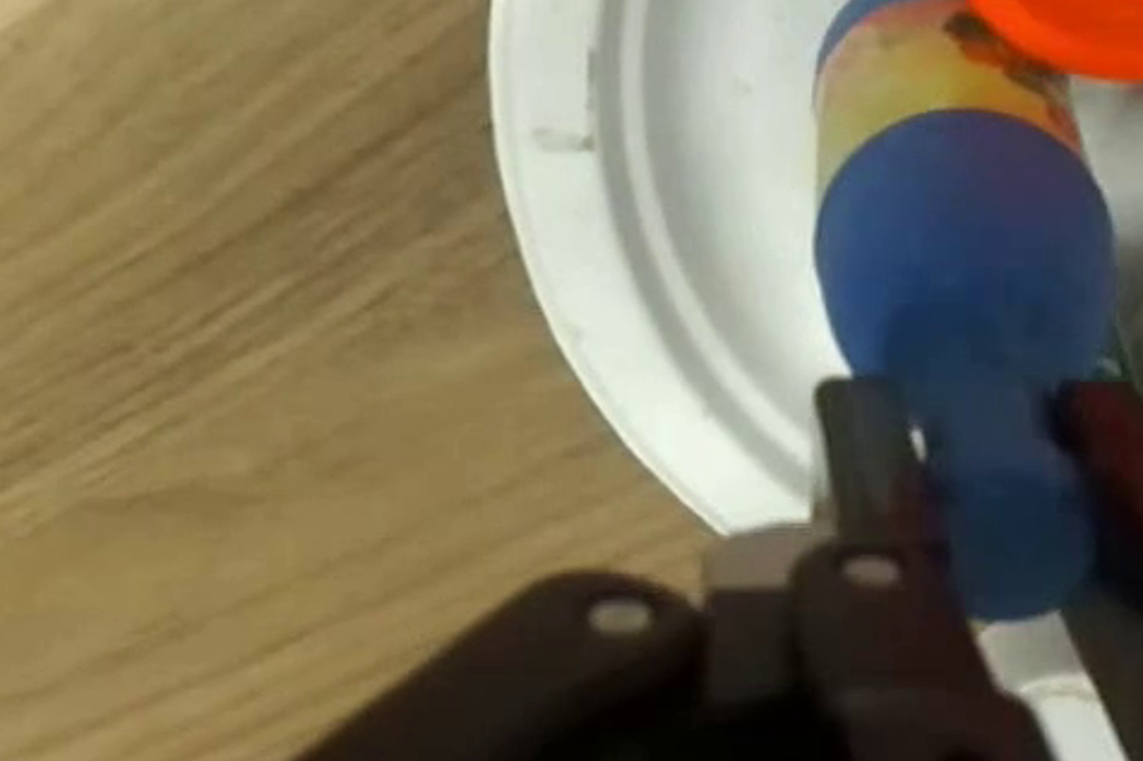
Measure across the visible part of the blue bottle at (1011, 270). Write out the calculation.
Real size ≈ 3.2 cm
Edges: (833, 331), (1113, 237)
Size in pixels = √((1113 - 833)² + (331 - 237)²) = 295 px
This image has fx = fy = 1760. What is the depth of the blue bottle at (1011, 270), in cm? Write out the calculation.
Distance from the camera = focal length · real size / size in pixels = 1760 · 3.2 / 295 = 19.1 cm
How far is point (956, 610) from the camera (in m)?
0.123
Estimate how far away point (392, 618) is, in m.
0.329
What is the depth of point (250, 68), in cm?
27.0
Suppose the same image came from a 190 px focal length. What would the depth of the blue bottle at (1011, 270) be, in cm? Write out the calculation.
Distance from the camera = focal length · real size / size in pixels = 190 · 3.2 / 295 = 2.1 cm
